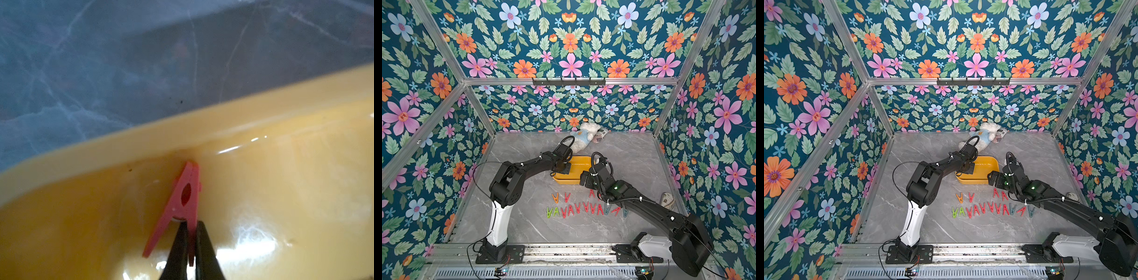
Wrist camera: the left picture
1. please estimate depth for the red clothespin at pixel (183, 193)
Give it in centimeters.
It's about 9.0 centimeters away.
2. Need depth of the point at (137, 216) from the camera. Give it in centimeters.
Estimated at 9.5 centimeters.
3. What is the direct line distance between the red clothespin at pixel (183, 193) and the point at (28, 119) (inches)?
I get 4.0 inches.
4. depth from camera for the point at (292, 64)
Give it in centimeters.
Its depth is about 9.2 centimeters.
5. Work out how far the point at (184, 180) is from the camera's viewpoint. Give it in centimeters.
About 8.9 centimeters.
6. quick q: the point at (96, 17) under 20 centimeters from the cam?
yes
